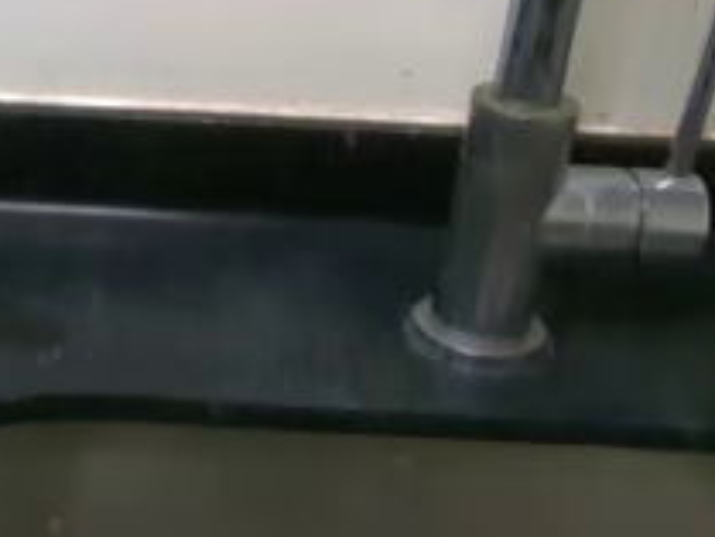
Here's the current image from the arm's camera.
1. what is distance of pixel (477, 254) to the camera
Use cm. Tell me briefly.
The camera is separated from pixel (477, 254) by 39.7 cm.
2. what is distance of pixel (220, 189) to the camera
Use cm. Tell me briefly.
The camera is separated from pixel (220, 189) by 47.5 cm.
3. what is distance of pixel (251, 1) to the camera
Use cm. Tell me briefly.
The camera is separated from pixel (251, 1) by 46.3 cm.
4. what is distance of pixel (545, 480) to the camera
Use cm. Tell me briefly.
The camera is separated from pixel (545, 480) by 38.0 cm.
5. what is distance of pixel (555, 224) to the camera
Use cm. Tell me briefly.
The camera is separated from pixel (555, 224) by 39.7 cm.
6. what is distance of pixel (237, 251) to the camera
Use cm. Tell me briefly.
The camera is separated from pixel (237, 251) by 44.7 cm.
